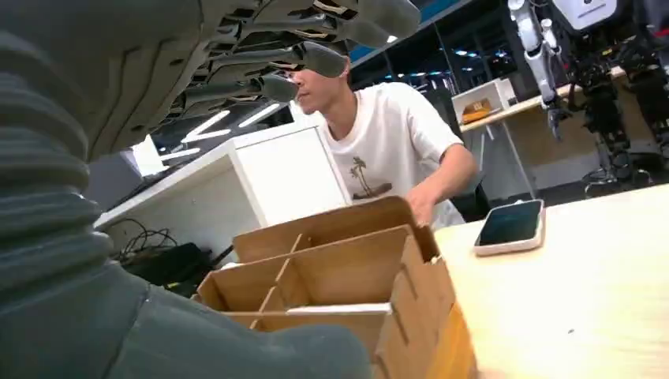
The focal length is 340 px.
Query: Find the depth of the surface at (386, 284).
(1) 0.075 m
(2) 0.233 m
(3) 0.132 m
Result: 2
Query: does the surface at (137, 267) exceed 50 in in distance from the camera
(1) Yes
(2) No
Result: 2
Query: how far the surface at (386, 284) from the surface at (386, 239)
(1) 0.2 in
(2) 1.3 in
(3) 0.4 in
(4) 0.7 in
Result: 2
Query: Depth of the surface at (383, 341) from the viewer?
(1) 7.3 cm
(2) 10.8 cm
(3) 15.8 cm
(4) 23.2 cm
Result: 3
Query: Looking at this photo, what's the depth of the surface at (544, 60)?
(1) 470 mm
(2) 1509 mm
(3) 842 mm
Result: 2
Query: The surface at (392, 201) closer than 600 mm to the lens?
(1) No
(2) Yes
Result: 2
